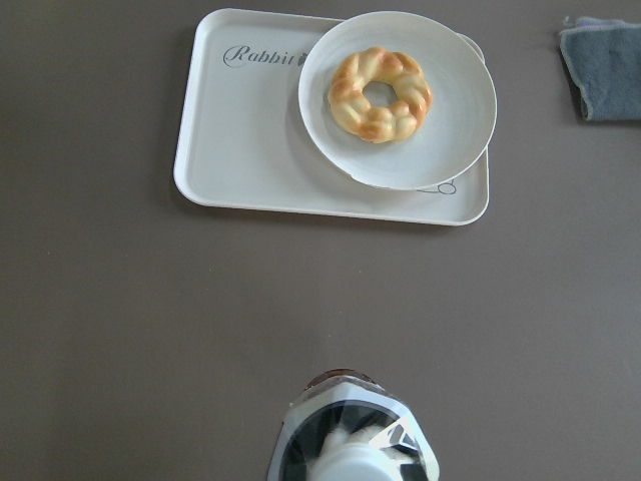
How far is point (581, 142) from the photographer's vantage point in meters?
0.498

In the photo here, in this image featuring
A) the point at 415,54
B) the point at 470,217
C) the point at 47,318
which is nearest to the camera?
the point at 47,318

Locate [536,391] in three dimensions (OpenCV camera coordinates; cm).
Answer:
(19.8, 13.6, 42.8)

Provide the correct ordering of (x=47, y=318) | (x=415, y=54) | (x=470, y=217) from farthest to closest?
(x=415, y=54) > (x=470, y=217) > (x=47, y=318)

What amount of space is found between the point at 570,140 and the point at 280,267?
13.28 inches

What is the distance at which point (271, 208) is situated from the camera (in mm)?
441

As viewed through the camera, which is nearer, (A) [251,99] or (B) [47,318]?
(B) [47,318]

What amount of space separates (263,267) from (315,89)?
0.624 feet

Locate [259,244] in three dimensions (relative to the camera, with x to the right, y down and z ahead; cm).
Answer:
(-5.8, 0.1, 44.0)

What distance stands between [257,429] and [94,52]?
15.90 inches

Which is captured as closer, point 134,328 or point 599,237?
point 134,328

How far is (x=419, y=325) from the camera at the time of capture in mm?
434

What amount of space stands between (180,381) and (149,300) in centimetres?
7.7

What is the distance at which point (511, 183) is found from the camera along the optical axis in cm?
47.8

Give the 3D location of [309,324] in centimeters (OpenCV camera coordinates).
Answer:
(-1.0, 7.4, 42.5)

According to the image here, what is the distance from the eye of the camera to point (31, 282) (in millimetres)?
414

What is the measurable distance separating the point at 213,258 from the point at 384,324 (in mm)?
169

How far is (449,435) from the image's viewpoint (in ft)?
1.350

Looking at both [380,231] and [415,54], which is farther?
[415,54]

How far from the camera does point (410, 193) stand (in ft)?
1.524

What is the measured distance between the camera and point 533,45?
0.525m

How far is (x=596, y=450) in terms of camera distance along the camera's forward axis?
419mm

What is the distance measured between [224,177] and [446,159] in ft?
0.724
